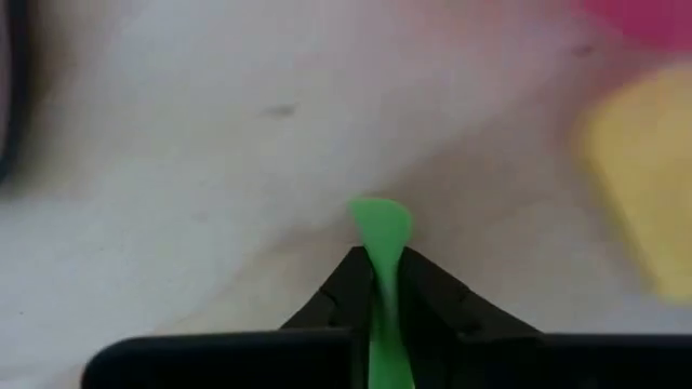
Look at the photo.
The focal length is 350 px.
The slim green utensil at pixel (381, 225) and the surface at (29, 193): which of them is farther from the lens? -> The surface at (29, 193)
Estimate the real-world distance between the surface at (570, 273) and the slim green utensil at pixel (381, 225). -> About 6.2 centimetres
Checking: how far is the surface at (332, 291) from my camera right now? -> About 7.5 centimetres
